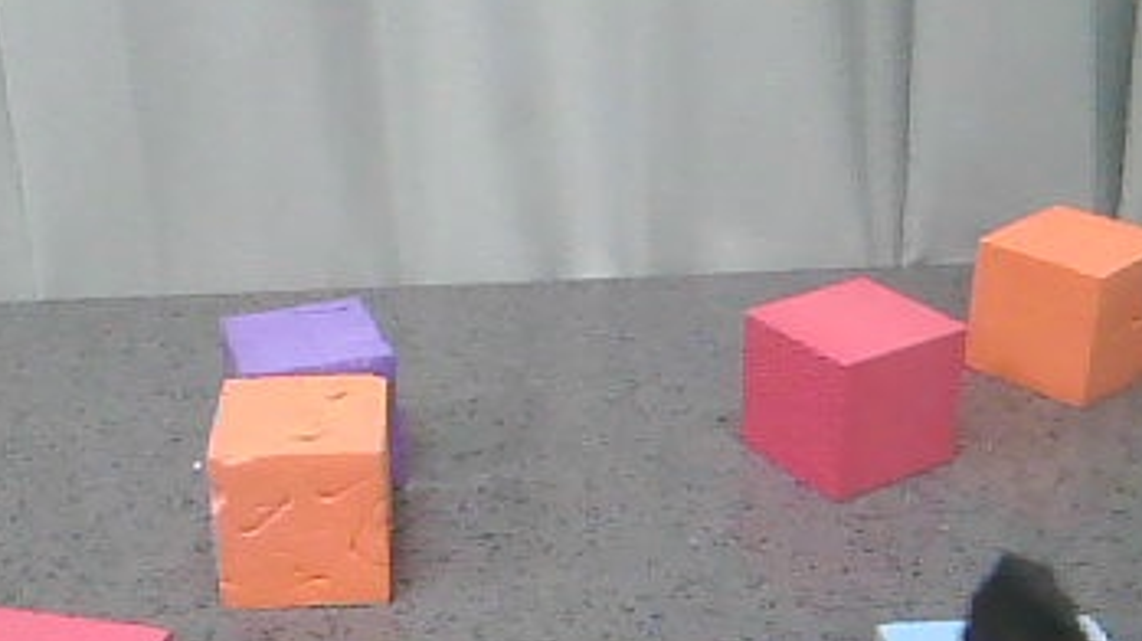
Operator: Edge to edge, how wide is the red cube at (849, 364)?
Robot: 8.2 cm
